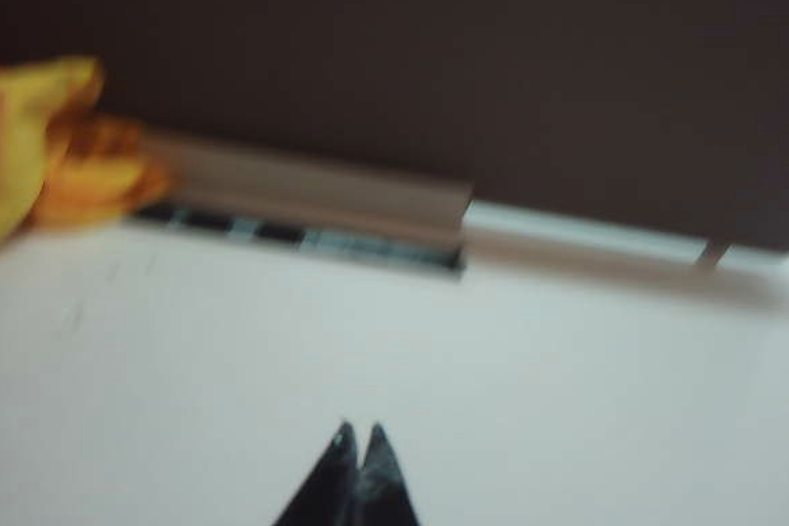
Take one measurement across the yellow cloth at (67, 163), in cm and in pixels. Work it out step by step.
Physical size ≈ 16.9 cm
Opposite edges: (58, 59), (73, 224)
Size in pixels = sqrt((73 - 58)^2 + (224 - 59)^2) = 166 px
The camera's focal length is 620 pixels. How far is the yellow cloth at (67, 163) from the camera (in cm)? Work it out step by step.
Distance from the camera = focal length * physical size / size in pixels = 620 * 16.9 / 166 = 63.1 cm
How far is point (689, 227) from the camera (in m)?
0.737
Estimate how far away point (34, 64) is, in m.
0.666
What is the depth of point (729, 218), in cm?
73.1
